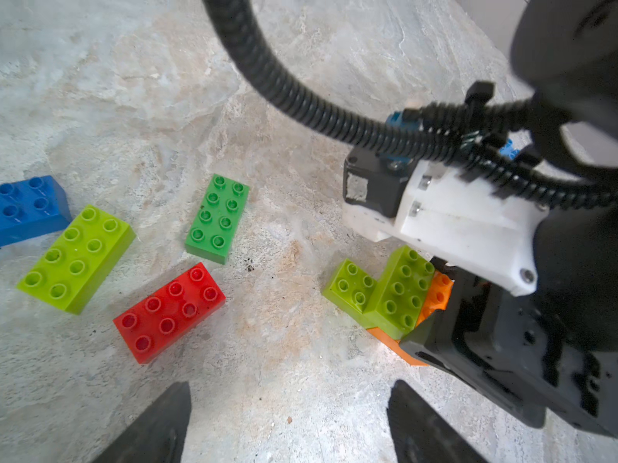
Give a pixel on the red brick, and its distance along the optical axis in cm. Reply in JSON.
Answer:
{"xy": [170, 312], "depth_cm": 16.1}

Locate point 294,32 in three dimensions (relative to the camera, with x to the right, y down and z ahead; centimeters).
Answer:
(-2.1, -24.2, 34.7)

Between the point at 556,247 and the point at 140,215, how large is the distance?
0.254 meters

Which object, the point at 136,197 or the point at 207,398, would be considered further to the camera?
the point at 136,197

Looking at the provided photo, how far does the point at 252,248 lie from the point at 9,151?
0.197 metres

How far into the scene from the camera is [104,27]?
255mm

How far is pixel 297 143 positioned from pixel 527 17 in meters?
0.200

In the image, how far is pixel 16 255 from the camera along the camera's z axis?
0.159 meters

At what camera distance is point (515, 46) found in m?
0.094

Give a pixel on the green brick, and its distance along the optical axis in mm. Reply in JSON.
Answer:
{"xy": [217, 218], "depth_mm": 196}

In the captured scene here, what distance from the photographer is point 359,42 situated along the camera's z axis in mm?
384

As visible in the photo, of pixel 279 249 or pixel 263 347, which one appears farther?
pixel 279 249

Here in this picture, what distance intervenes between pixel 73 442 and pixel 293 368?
0.136 m

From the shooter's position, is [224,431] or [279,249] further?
[279,249]

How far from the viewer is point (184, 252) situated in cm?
19.6

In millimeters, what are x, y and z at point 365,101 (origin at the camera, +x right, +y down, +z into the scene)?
(69, -152, 336)

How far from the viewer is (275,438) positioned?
0.544ft

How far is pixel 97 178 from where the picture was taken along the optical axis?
0.643 ft

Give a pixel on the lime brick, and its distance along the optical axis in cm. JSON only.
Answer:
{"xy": [75, 259], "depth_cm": 15.5}

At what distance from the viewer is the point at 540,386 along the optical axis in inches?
4.73
